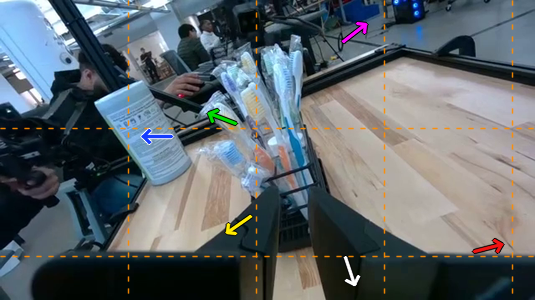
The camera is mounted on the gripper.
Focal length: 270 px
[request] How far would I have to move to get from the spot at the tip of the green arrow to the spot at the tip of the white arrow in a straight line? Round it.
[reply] Best guess: 20 cm.
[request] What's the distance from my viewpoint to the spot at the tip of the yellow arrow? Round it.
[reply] 7 cm or so.
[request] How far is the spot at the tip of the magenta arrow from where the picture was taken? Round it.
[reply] The depth is 538 cm.
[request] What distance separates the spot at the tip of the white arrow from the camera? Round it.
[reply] I'd estimate 6 cm.
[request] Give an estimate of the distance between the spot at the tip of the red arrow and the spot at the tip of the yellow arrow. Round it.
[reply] Roughly 27 cm in a straight line.
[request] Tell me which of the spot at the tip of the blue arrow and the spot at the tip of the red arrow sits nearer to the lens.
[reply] That would be the spot at the tip of the red arrow.
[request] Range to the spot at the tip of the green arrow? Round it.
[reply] I'd say 23 cm.
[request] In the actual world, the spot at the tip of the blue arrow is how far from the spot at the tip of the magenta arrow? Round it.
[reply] Just about 587 cm.
